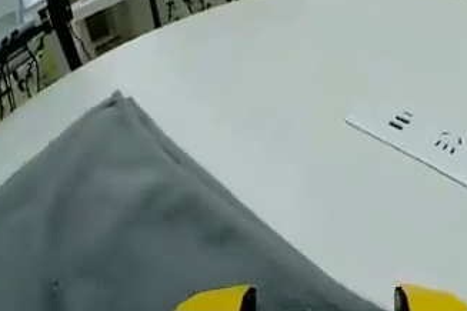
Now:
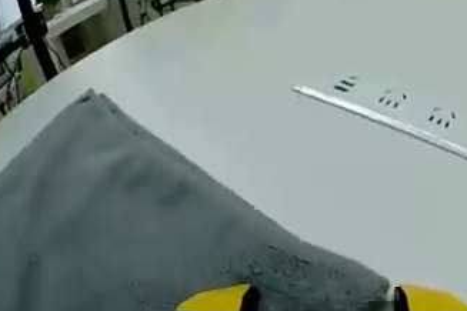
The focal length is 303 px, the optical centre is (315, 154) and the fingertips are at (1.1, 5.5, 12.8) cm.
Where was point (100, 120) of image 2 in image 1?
[127, 129]
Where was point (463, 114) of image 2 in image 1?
out of view
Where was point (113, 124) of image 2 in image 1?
[141, 135]
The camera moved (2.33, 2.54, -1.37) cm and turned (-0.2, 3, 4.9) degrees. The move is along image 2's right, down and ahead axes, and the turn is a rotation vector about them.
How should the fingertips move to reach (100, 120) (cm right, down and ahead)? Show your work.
In image 1: (127, 129)
Lens distortion: too large to triangulate
Depth by eye ≈ 24.2 cm
Right of the camera ≈ -21.2 cm
Down from the camera ≈ -3.3 cm
Offset = (right, down, depth) - fingertips = (-21.2, -3.3, 24.2) - (1.1, 5.5, 12.8) = (-22.3, -8.8, 11.4) cm
Between the fingers? no
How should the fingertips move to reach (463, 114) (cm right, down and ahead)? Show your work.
In image 1: out of view, so can't triangulate
Depth by eye ≈ 21.3 cm
Right of the camera ≈ 11.4 cm
Down from the camera ≈ -3.0 cm
Offset = (right, down, depth) - fingertips = (11.4, -3.0, 21.3) - (1.1, 5.5, 12.8) = (10.3, -8.5, 8.5) cm
Between the fingers? no
